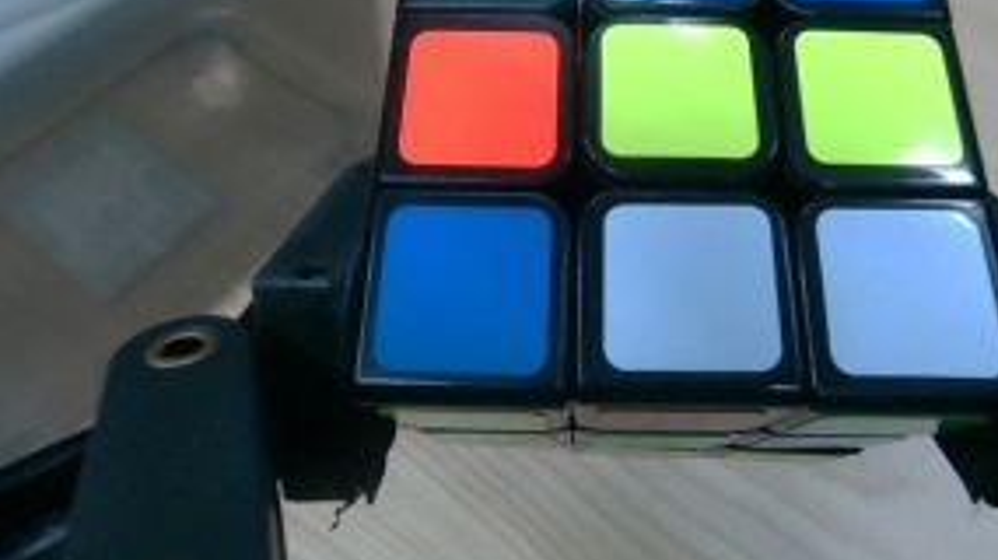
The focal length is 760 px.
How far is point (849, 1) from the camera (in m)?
0.08
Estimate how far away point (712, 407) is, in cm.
7.0
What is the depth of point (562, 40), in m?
0.08
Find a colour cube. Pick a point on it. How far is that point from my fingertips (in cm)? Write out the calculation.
Where the fingertips would meet: at (629, 226), depth: about 11.2 cm
Colour cube: at (681, 264), depth: about 7.2 cm
Ahead = object depth - fingertip depth = 7.2 - 11.2 = -4.0 cm
Right of the fingertips: about 0.2 cm
Down from the fingertips: about 0.1 cm
Straight-line distance = sqrt(ahead^2 + right^2 + down^2) = sqrt((-4.0)^2 + 0.2^2 + 0.1^2) = 4.0 cm
